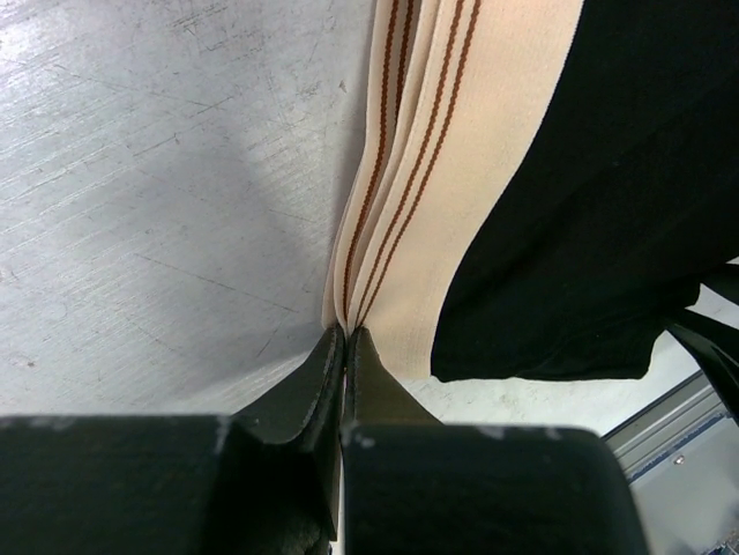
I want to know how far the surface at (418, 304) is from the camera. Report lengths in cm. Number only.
15.3

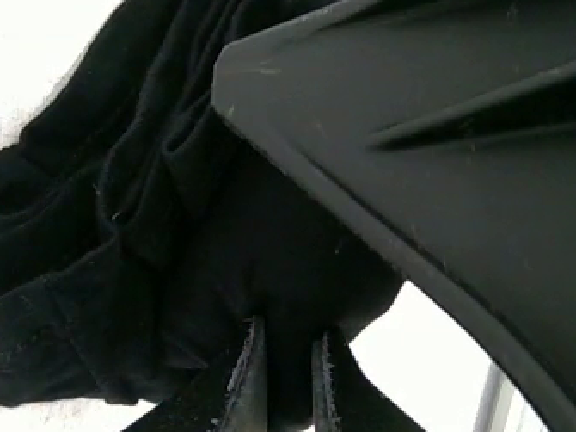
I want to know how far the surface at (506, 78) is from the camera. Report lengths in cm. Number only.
8.5

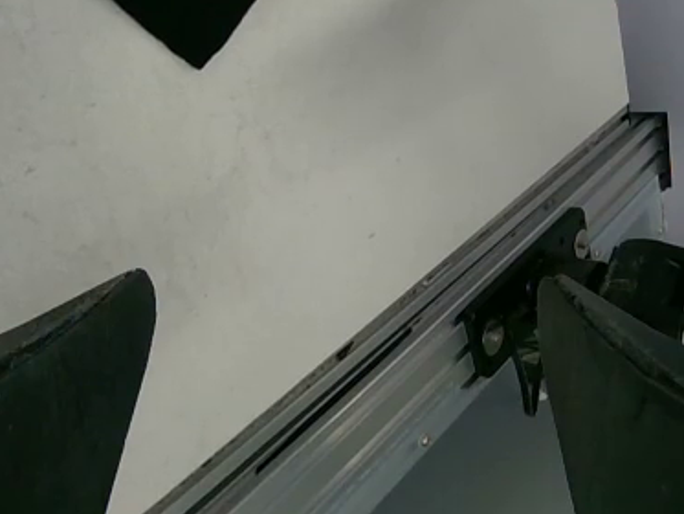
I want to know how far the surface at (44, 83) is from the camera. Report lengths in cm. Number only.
32.8

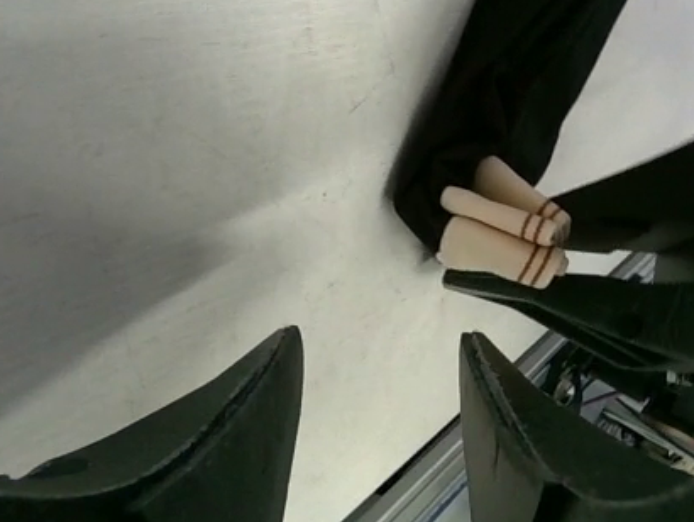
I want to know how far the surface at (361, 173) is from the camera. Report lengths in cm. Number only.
20.0

